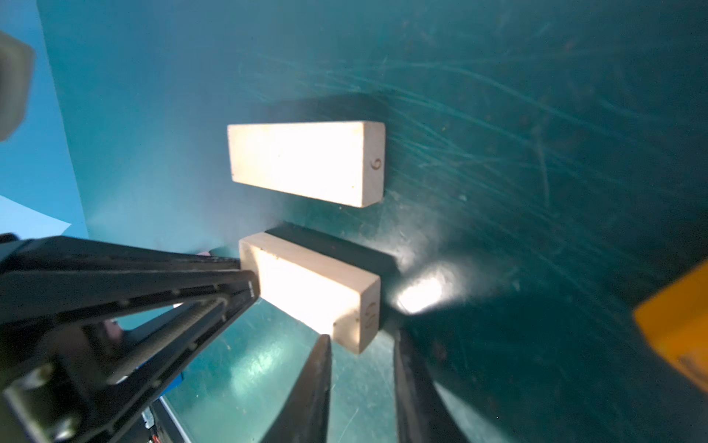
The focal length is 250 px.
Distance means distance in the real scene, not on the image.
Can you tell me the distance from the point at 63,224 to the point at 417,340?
2.244 feet

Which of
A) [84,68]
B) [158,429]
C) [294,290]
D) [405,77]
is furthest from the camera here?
[158,429]

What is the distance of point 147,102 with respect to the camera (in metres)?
0.196

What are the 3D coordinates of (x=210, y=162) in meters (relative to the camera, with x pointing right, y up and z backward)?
(-0.092, 0.024, -0.155)

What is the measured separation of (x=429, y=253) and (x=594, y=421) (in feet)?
0.185

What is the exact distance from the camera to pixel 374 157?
0.080 metres

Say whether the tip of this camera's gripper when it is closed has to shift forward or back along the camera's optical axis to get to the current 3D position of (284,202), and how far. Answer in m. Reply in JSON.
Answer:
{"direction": "forward", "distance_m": 0.026}

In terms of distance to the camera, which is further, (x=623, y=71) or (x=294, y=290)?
(x=294, y=290)

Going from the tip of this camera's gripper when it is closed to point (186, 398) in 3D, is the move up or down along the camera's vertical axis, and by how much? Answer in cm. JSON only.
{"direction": "down", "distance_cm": 15.6}

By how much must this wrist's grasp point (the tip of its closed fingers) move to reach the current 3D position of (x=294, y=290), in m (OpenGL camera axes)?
(-0.025, 0.016, -0.009)

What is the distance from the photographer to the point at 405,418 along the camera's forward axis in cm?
7.4

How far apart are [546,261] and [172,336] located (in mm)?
142

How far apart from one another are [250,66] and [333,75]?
52 millimetres

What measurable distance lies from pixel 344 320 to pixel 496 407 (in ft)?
0.177

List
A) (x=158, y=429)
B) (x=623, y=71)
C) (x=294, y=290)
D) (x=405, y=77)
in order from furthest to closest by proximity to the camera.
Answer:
(x=158, y=429) > (x=294, y=290) > (x=405, y=77) > (x=623, y=71)

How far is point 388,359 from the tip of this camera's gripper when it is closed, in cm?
1.7

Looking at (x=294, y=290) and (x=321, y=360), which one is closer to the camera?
(x=321, y=360)

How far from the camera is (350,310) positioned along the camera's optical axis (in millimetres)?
87

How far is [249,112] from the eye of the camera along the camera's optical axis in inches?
4.87

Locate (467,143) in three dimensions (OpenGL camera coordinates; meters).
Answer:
(0.031, 0.016, -0.070)

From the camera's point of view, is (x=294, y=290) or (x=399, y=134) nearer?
(x=399, y=134)

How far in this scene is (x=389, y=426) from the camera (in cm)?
10.6

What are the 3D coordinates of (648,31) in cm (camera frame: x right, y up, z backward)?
(5.7, 3.1, -4.8)

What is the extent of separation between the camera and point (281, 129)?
0.298 ft

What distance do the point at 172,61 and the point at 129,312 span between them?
0.147 m

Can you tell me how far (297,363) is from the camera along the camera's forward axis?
139 millimetres

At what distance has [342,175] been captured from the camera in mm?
80
